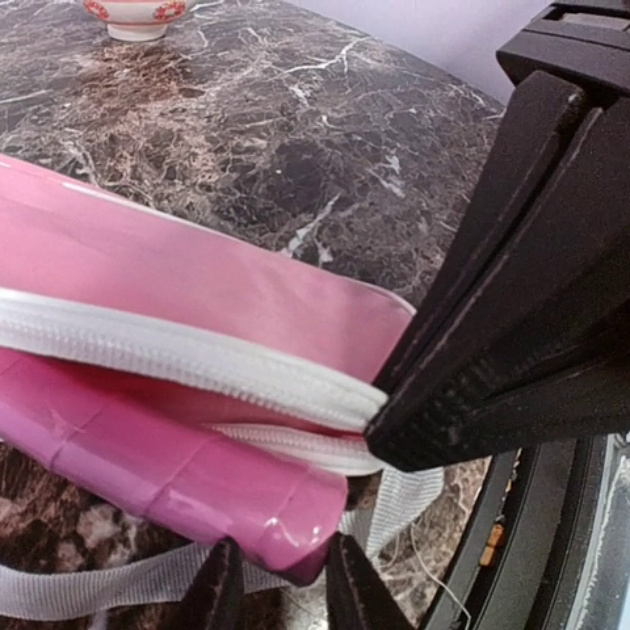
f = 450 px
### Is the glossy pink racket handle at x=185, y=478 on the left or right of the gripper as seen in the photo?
left

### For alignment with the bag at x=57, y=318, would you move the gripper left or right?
left

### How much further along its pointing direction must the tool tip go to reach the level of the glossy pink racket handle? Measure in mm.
6 mm

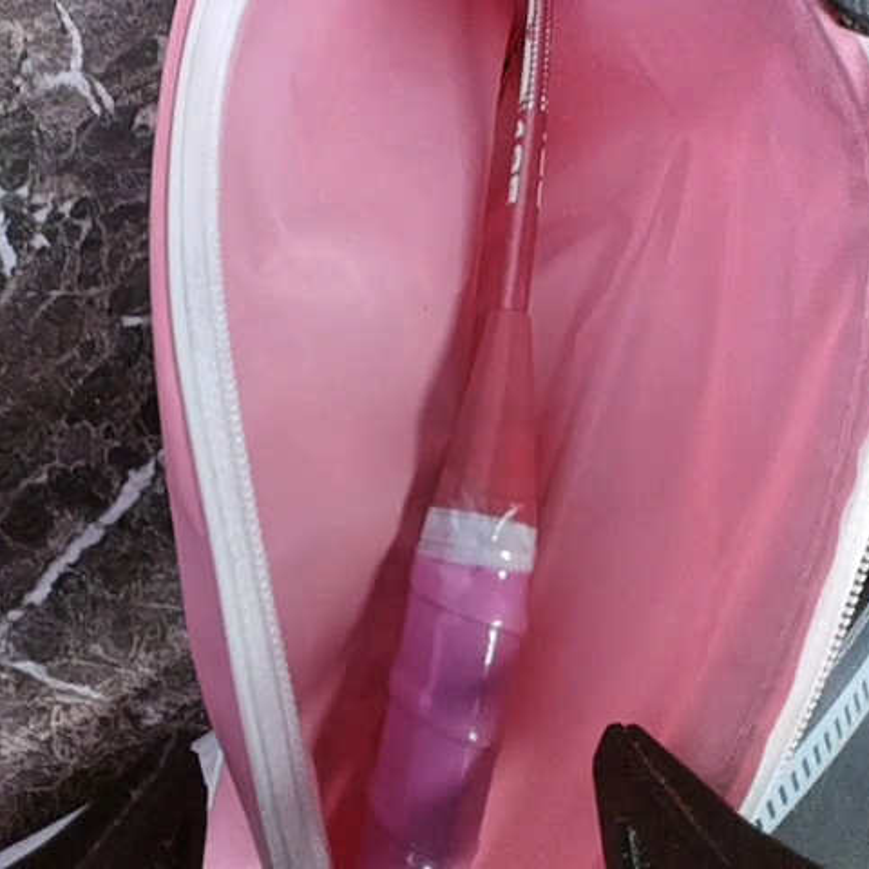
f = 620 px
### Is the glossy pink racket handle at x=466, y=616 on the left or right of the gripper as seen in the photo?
right

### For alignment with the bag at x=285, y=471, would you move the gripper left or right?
left

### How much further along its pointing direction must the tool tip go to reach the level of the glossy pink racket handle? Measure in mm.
22 mm

